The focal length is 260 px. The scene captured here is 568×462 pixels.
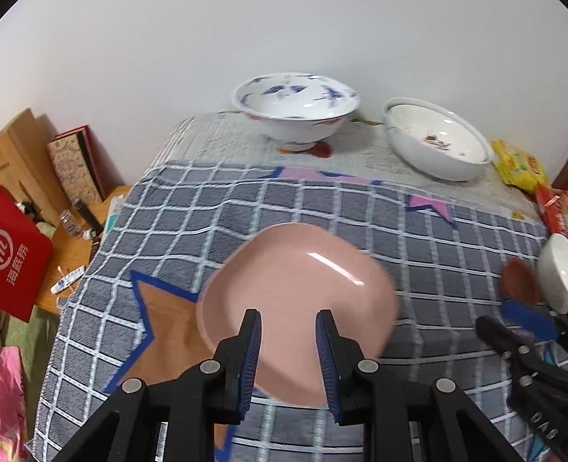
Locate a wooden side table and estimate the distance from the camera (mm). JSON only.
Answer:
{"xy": [72, 249], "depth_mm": 476}

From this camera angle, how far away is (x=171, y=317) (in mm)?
209

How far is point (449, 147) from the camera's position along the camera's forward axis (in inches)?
15.34

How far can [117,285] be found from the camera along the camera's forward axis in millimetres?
217

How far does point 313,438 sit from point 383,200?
0.263 metres

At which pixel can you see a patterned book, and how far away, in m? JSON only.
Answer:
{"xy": [76, 165], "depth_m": 0.490}

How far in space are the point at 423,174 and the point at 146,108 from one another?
54.4 cm

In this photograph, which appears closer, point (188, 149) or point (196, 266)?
point (196, 266)

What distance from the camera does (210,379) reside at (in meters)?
0.067

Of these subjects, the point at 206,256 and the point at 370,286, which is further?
the point at 206,256

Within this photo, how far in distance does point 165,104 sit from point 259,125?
0.276 m

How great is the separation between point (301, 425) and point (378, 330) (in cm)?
10.0

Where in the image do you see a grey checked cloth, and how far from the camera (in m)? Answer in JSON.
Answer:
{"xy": [334, 220], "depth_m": 0.284}

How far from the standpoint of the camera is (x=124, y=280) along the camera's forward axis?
22.0 cm

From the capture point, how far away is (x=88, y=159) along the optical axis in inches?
19.65

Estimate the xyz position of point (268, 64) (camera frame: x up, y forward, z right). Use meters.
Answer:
(0.295, 0.391, -0.027)

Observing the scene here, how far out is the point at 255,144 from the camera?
1.284 ft

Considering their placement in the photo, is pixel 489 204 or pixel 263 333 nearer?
pixel 263 333

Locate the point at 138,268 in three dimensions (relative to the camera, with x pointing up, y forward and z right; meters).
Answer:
(-0.035, 0.231, -0.146)

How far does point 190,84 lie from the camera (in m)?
0.421
